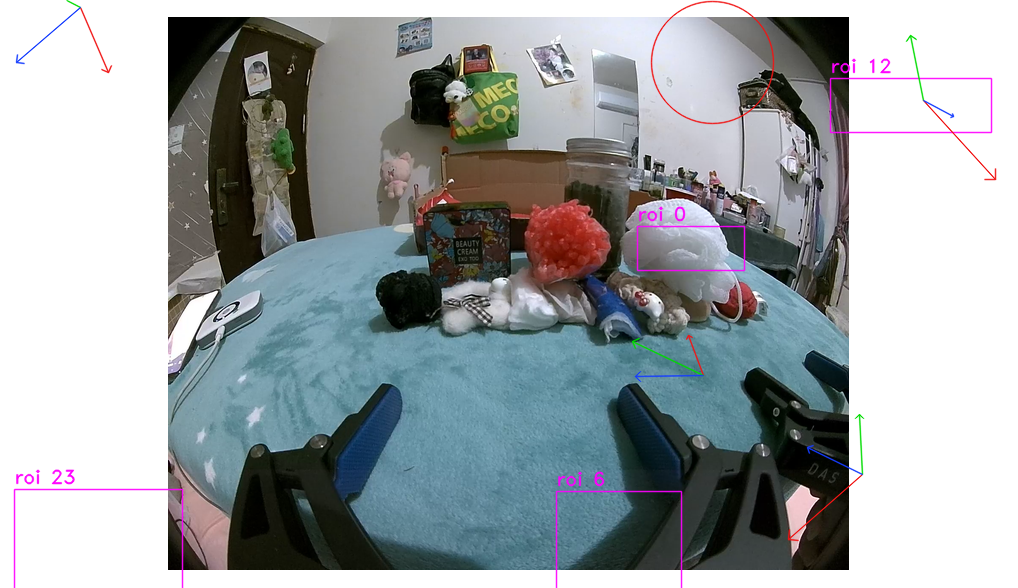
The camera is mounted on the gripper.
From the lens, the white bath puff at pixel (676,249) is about 140 mm away.
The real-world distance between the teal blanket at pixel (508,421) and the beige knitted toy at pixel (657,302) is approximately 116 mm.
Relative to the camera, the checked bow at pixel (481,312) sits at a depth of 154 mm.
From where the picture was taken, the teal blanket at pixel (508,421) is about 100 mm away.
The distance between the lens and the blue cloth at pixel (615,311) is 143 mm.
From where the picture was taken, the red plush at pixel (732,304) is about 157 mm away.
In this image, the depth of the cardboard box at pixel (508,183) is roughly 480 mm.
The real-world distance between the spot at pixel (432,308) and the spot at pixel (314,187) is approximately 1721 mm.
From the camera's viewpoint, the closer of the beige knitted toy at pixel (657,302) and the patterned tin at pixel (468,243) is the beige knitted toy.
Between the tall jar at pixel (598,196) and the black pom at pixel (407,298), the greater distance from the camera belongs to the tall jar.
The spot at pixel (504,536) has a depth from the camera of 58 mm.
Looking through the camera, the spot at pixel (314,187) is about 1150 mm away.
